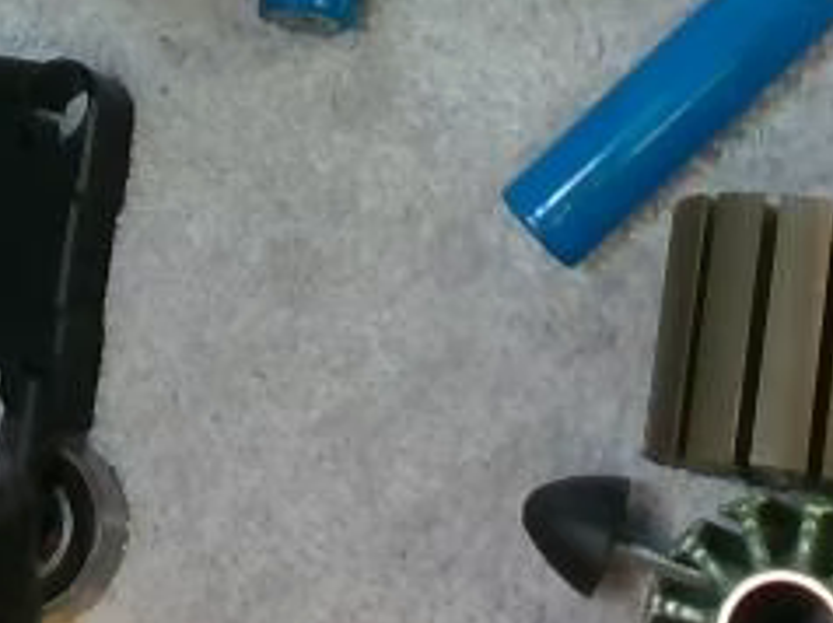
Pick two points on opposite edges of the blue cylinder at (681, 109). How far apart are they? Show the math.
Physical size ≈ 1.7 cm
Opposite edges: (637, 63), (710, 139)
Size in the image = sqrt((710 - 637)^2 + (139 - 63)^2) = 105 px
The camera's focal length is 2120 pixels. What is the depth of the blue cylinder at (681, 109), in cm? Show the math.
Distance from the camera = focal length * physical size / size in the image = 2120 * 1.7 / 105 = 34.3 cm
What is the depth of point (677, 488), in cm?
34.5
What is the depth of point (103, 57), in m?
0.417
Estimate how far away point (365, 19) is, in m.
0.396
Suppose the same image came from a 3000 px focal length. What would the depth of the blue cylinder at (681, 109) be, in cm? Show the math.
Distance from the camera = focal length * physical size / size in the image = 3000 * 1.7 / 105 = 48.6 cm
